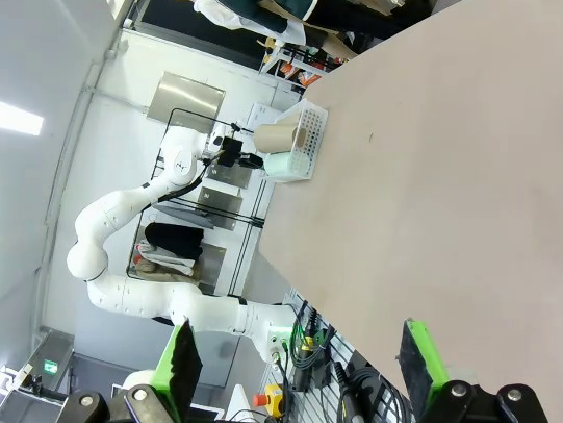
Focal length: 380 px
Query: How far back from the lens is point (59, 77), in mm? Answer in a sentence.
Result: Seen from the camera, point (59, 77) lies at a depth of 2860 millimeters.
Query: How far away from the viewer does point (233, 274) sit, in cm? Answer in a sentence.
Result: Point (233, 274) has a depth from the camera of 432.7 centimeters.
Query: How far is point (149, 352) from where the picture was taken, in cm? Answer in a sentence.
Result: Seen from the camera, point (149, 352) lies at a depth of 416.6 centimeters.
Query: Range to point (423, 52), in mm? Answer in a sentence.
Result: Point (423, 52) has a depth from the camera of 595 millimeters.
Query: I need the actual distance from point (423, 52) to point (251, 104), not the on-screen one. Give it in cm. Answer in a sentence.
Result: The direct distance between point (423, 52) and point (251, 104) works out to 388.4 centimeters.
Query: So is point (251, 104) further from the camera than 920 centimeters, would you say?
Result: nope
